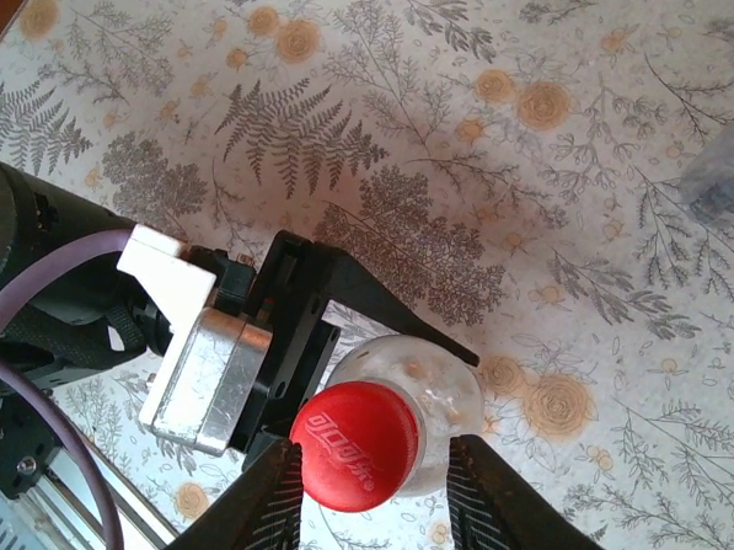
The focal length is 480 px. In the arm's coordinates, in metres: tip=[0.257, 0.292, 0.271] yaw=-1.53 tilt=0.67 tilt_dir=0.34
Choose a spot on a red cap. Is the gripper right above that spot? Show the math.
Red cap: at (354, 444)
Spot straight below the gripper: (389, 450)
Error right in the image ≈ -0.008 m
Error up in the image ≈ 0.001 m
Image right, in the arm's axes = (cos(yaw), sin(yaw)) = (cos(-1.53), sin(-1.53)) = (0.041, -0.999)
Image up, in the arm's axes = (-sin(yaw), cos(yaw)) = (0.999, 0.041)
Move = error right · image right + error up · image up = -0.008 · (0.041, -0.999) + 0.001 · (0.999, 0.041) = (0.001, 0.008) m
Goal = tip + move = (0.257, 0.292) + (0.001, 0.008) = (0.258, 0.300) m
Length of the move = √(0.001² + 0.008²) = 0.008 m
Lined up (within 0.02 m)? 0.008 < 0.02, so yes
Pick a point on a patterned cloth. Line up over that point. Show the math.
Patterned cloth: at (562, 148)
Spot straight below the gripper: (389, 450)
Error right in the image ≈ 0.087 m
Error up in the image ≈ 0.183 m
Image right, in the arm's axes = (cos(yaw), sin(yaw)) = (cos(-1.53), sin(-1.53)) = (0.041, -0.999)
Image up, in the arm's axes = (-sin(yaw), cos(yaw)) = (0.999, 0.041)
Move = error right · image right + error up · image up = 0.087 · (0.041, -0.999) + 0.183 · (0.999, 0.041) = (0.186, -0.079) m
Goal = tip + move = (0.257, 0.292) + (0.186, -0.079) = (0.443, 0.213) m
Length of the move = √(0.186² + (-0.079)²) = 0.202 m
Lined up before moving (within 0.02 m)? 0.202 ≥ 0.02, so no
